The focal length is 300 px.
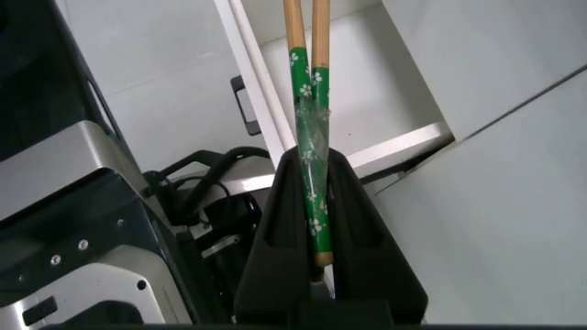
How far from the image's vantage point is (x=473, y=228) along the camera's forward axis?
371 millimetres

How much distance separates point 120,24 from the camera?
1.038 m

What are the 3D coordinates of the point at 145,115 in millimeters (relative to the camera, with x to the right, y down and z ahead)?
(-468, -160, 955)

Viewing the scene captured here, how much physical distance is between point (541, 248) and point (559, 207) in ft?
0.202

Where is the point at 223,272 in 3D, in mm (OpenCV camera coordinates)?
(-146, 234, 644)

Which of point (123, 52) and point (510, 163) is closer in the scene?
point (510, 163)

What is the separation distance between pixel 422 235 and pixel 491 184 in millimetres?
282

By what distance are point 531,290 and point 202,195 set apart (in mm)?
555

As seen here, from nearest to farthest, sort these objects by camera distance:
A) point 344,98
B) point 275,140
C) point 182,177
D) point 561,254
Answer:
1. point 561,254
2. point 275,140
3. point 344,98
4. point 182,177

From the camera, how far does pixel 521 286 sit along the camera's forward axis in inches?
12.58

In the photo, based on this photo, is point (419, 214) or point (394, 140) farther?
point (419, 214)

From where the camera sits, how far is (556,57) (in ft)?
0.602

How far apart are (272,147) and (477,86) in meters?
0.208

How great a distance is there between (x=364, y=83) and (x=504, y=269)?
323mm

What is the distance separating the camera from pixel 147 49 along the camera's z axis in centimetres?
100.3

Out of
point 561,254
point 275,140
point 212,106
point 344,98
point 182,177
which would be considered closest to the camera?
point 561,254

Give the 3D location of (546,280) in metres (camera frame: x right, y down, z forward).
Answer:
(0.239, 0.109, 0.276)

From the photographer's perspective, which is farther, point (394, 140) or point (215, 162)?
point (215, 162)

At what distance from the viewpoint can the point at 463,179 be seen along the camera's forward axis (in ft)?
1.135

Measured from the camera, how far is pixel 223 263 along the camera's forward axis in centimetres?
64.7

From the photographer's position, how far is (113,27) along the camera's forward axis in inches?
40.92

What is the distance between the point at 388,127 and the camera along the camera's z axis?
475mm

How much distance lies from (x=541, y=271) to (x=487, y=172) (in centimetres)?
10.3
